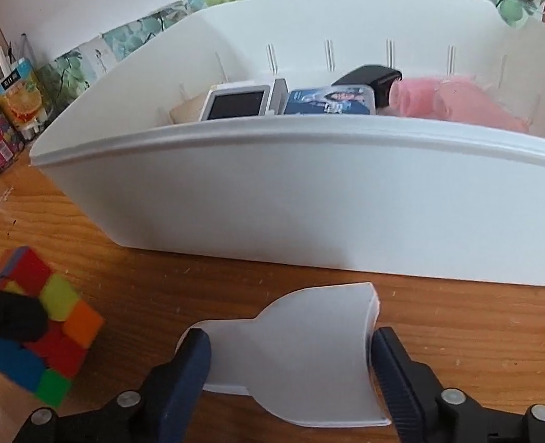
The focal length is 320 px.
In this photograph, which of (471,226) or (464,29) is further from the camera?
(464,29)

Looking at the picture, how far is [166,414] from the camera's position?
6.7cm

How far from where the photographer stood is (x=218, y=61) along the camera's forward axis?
30.2 cm

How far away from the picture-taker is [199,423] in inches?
4.53

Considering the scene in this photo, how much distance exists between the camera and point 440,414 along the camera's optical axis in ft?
0.201

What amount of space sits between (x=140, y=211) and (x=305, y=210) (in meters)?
0.080

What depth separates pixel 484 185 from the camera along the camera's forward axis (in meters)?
0.081

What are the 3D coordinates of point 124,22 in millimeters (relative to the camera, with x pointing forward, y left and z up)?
(329, 195, 264)

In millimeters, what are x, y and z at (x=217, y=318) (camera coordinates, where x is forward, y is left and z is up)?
(148, 27, -46)

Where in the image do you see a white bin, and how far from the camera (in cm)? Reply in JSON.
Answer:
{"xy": [339, 206], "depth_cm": 10.8}

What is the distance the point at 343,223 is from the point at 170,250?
0.335 ft

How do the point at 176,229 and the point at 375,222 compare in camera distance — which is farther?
the point at 176,229

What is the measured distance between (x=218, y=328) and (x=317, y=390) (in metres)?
0.048

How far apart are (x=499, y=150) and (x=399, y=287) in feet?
0.276

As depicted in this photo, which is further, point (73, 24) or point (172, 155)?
point (73, 24)

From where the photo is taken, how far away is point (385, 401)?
8.3cm

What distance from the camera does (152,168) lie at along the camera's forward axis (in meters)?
0.113

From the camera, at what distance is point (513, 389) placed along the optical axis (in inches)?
3.61
